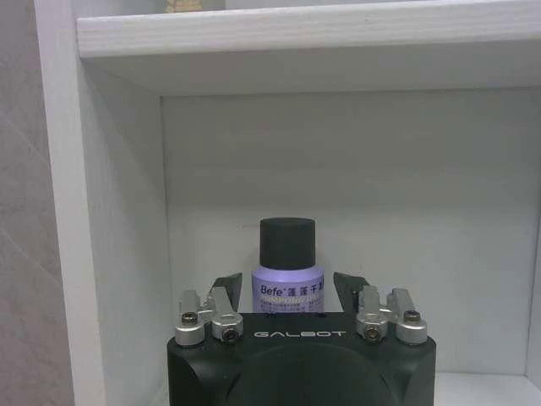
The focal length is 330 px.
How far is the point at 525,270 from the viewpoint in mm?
222

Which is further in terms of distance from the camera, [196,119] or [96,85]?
[196,119]

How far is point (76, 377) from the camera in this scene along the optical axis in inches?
6.26

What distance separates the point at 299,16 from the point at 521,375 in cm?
27.2

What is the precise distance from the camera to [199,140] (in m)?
0.228

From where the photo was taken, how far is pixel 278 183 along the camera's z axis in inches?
9.00

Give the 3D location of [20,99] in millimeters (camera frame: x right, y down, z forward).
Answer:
(-194, -83, 249)

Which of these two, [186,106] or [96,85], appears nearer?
[96,85]

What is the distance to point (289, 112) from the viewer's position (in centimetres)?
22.1

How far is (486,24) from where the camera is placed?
0.127 m

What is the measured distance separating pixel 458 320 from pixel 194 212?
202mm

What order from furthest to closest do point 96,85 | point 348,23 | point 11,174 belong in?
1. point 11,174
2. point 96,85
3. point 348,23

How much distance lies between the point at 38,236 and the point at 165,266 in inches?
4.63

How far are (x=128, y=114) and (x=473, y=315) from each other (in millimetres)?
259

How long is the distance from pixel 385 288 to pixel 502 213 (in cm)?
9.3

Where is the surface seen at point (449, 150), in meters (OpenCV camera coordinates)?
(0.116, -0.037, 0.216)

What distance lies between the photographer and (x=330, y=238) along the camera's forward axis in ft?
0.757

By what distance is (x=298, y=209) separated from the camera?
0.758ft

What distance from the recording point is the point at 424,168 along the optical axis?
0.219 m

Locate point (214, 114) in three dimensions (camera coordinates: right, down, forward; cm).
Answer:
(-4.0, -6.4, 22.5)

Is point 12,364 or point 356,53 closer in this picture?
point 356,53

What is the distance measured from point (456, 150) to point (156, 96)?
20.0 centimetres

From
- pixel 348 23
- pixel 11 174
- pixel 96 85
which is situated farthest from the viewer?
pixel 11 174
